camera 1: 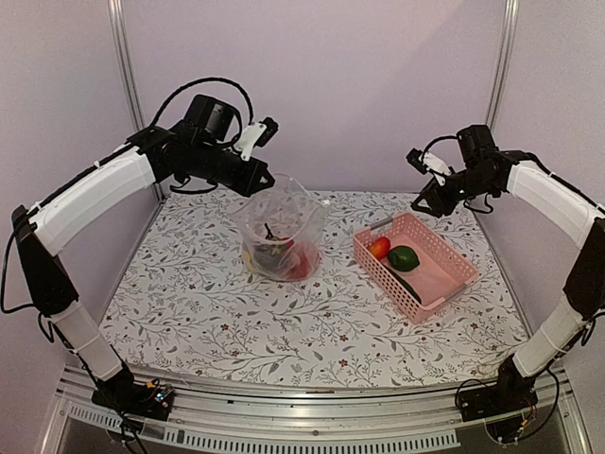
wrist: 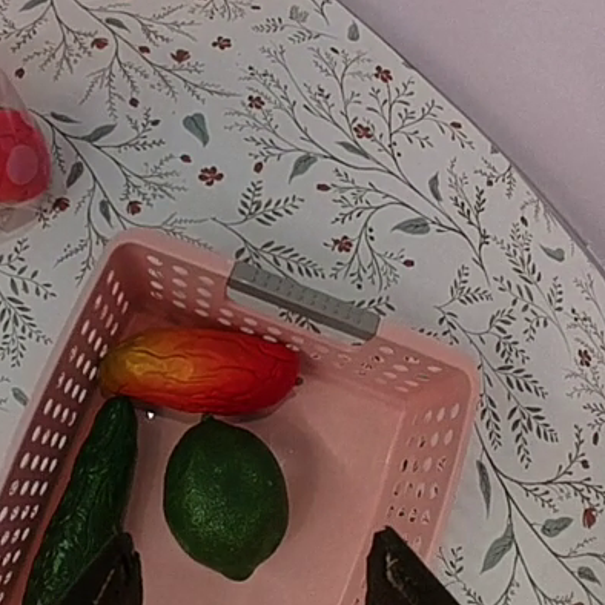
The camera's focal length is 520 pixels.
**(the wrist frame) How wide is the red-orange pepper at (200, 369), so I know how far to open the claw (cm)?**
Roughly 4.7 cm.

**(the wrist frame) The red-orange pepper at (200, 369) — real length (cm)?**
Roughly 11.2 cm.

